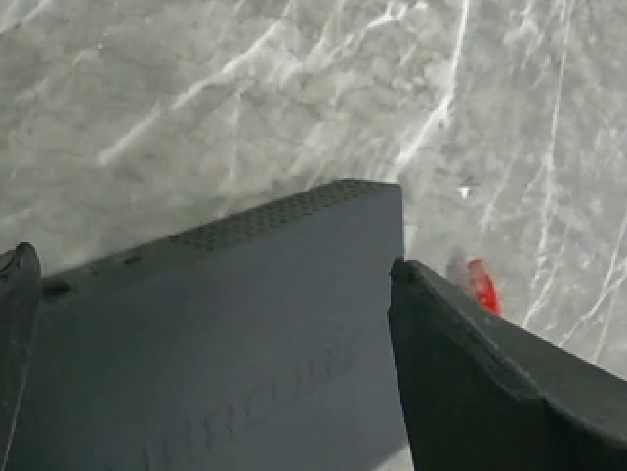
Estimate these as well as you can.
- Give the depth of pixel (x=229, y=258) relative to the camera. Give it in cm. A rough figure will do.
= 21
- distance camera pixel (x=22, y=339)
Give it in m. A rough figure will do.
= 0.14
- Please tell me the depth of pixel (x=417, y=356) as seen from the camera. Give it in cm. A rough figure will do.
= 13
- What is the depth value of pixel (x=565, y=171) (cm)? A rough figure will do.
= 44
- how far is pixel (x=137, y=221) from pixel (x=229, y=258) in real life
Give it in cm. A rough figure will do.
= 3
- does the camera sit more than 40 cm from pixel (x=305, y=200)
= Nope
